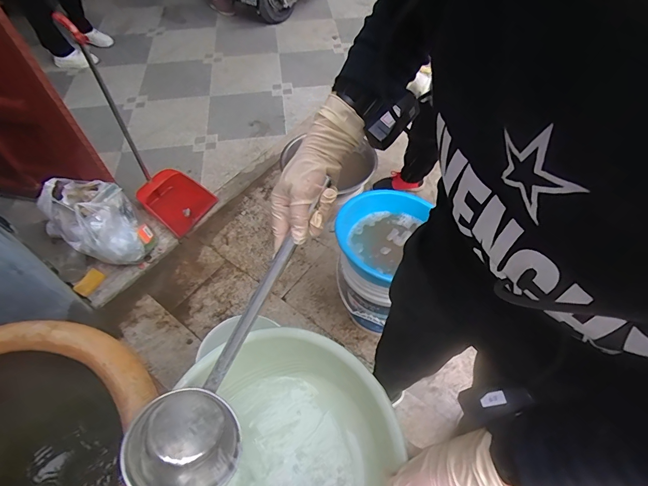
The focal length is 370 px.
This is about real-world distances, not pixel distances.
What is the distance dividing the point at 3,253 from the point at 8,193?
3.264 ft

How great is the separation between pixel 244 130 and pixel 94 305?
1042 millimetres

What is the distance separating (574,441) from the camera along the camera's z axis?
30.8 centimetres

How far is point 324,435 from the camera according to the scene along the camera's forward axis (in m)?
0.589

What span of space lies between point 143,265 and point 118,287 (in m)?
0.116

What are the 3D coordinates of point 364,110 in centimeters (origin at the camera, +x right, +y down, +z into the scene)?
(4.7, -15.4, 42.6)

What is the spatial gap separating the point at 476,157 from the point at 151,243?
4.652 ft

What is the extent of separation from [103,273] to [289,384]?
1072mm

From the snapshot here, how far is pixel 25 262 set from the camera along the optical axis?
907 millimetres

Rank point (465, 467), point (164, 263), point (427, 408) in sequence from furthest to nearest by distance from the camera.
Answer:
point (164, 263)
point (427, 408)
point (465, 467)

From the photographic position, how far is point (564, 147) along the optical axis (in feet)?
0.580

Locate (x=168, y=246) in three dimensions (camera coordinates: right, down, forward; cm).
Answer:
(-62.8, 1.6, 148.7)

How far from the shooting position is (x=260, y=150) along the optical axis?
175.9 cm

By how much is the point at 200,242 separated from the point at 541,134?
1.470 meters

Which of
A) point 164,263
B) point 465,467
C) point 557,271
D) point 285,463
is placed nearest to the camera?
point 557,271

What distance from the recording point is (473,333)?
24.37 inches

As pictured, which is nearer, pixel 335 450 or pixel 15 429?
pixel 335 450

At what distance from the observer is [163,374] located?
117.5 centimetres

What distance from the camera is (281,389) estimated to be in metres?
0.620

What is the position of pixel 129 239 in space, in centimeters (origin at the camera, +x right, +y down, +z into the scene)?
(-72.0, -1.2, 135.8)

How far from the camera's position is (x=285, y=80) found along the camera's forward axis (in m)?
2.101

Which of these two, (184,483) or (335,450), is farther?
(335,450)

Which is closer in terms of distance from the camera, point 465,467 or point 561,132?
point 561,132
